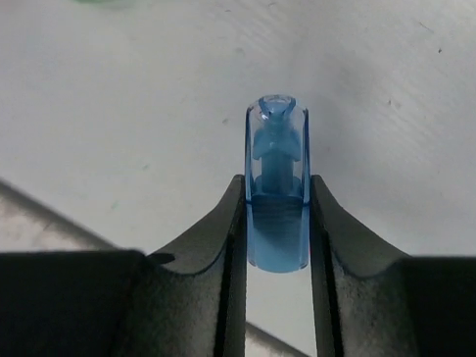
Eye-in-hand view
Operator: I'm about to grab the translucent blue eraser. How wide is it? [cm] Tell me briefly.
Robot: Around 2.2 cm, I'd say.
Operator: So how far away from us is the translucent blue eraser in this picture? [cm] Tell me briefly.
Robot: Roughly 12.7 cm.
